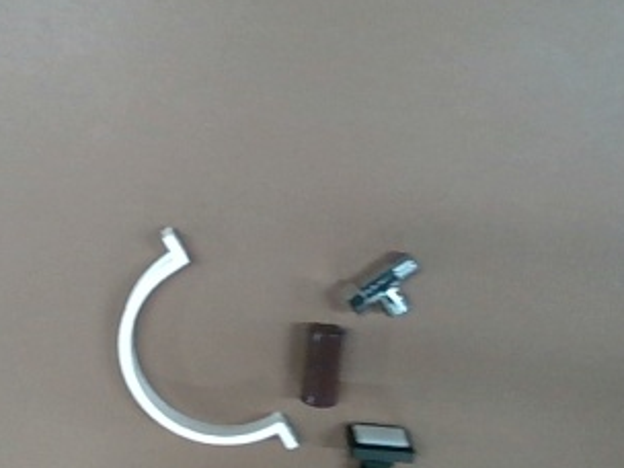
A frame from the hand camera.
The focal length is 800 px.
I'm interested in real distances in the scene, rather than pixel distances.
Pixel column 302, row 33 and pixel column 393, row 462 are 34 cm apart.
From the viewpoint of this photo, pixel column 302, row 33 is 60 cm away.
The depth of pixel column 403, row 206 is 63 cm.
Going straight from pixel column 382, row 85 to pixel column 403, row 206 covers 9 cm.
From the lens, pixel column 450, row 93 is about 62 cm away.
